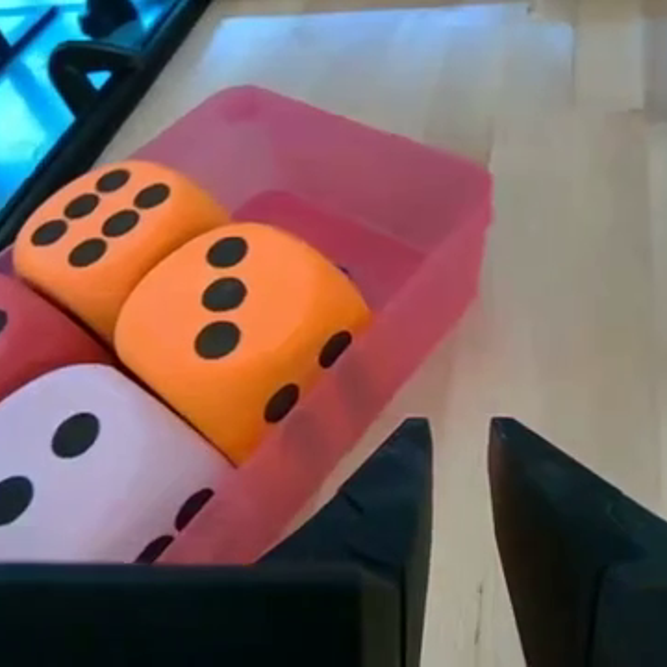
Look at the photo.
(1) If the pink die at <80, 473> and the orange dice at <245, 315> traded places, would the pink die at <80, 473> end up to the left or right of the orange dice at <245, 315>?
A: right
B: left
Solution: A: right
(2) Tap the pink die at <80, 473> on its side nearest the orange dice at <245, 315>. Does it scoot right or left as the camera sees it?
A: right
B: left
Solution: B: left
